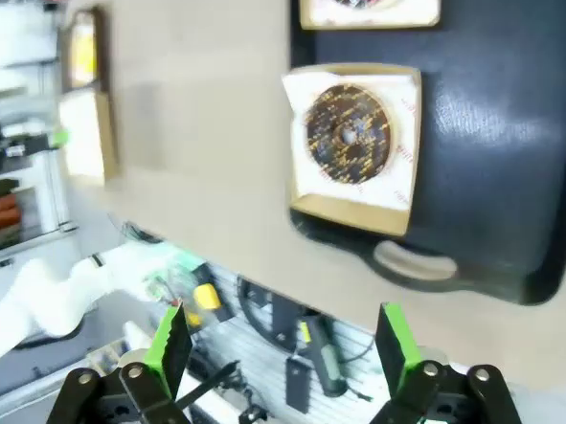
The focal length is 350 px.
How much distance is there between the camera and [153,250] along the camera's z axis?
0.921m

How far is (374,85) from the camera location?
0.920 ft

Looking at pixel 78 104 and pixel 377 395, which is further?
pixel 377 395

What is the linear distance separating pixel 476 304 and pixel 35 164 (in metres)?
4.353

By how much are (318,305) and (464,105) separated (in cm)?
29.8

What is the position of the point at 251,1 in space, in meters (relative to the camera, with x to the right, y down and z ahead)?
(-0.037, -0.258, 0.371)

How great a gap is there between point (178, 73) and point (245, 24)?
15.2 centimetres

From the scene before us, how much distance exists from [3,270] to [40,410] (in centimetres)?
193.1

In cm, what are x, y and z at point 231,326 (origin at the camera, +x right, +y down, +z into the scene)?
(-12.8, 28.6, 82.9)

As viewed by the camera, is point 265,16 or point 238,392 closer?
point 265,16

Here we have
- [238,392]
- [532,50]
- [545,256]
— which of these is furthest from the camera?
[238,392]

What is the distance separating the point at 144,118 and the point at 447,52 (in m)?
0.506

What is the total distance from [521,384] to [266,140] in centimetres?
41.4

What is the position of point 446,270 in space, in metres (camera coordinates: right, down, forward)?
(0.157, 0.055, 0.305)

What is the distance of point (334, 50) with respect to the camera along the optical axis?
32.4cm

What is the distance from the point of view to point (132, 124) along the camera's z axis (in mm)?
606

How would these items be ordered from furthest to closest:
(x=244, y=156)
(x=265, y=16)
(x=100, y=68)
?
(x=100, y=68) > (x=244, y=156) > (x=265, y=16)

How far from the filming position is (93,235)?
10.964 ft

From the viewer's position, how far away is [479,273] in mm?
286

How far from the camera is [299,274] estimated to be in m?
0.444

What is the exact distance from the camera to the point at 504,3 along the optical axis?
21.2 centimetres

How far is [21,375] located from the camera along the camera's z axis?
327.7 centimetres

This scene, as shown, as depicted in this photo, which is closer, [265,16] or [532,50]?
[532,50]
